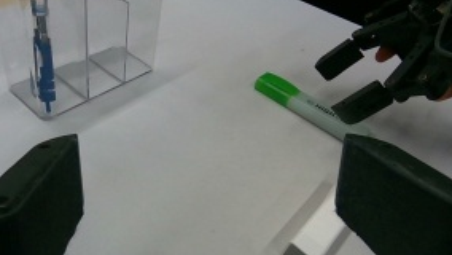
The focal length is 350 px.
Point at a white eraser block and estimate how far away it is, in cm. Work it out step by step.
Location: (320, 231)
Opposite edges: (308, 221), (334, 241)
Size in pixels = √((334 - 308)² + (241 - 221)²) = 33 px
True size ≈ 1.9 cm
Distance = focal length × true size / size in pixels = 350 × 1.9 / 33 = 20.2 cm
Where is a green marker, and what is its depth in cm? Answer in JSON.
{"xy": [271, 85], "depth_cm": 34.2}
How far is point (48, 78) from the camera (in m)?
0.256
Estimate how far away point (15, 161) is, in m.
0.242
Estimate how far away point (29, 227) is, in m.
0.068
